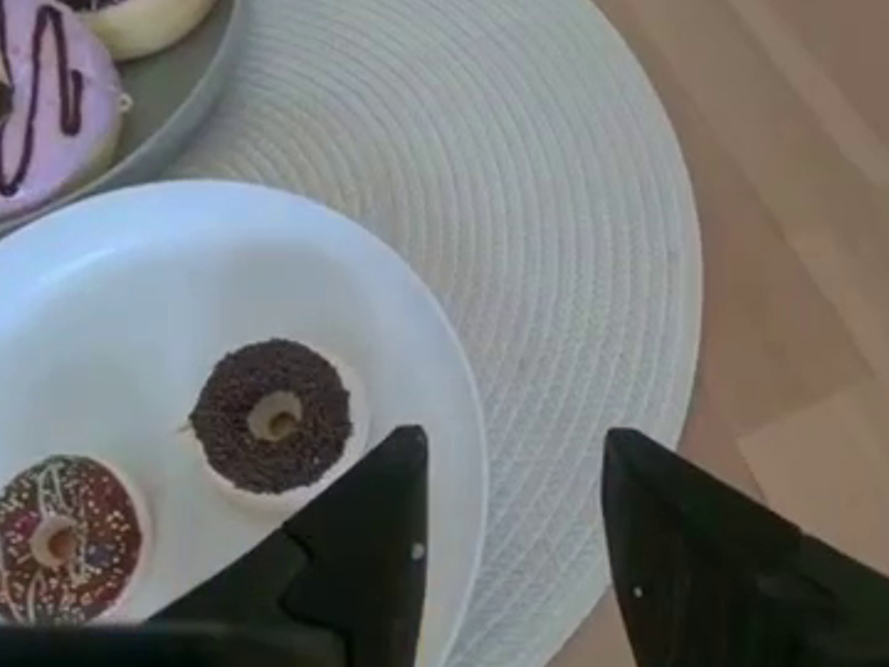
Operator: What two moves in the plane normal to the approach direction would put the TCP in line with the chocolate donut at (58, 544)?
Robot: 0.114 meters left; 0.070 meters down
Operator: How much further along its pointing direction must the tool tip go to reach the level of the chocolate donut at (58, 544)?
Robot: approx. 0.086 meters
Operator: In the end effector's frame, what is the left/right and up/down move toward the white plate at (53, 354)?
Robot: 0.137 meters left; 0.038 meters down
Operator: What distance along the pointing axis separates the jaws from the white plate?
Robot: approx. 0.145 meters
